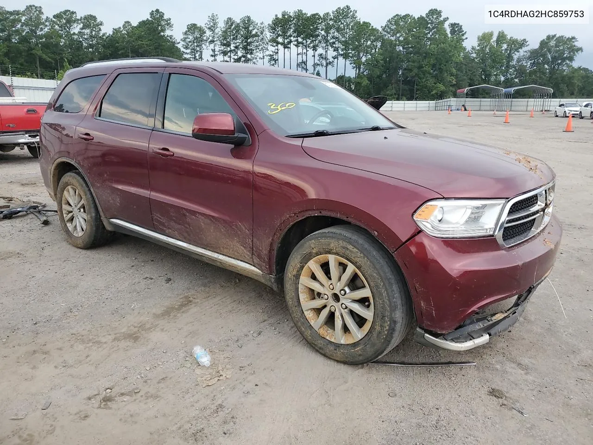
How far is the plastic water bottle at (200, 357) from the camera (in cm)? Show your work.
Opposite edges: (196, 346), (208, 366)
Real span ≈ 15.1 cm
Span in pixels = √((208 − 196)² + (366 − 346)²) = 23 px
Focal length ≈ 450 px
Distance = focal length × real span ÷ span in pixels = 450 × 15.1 ÷ 23 = 295.4 cm
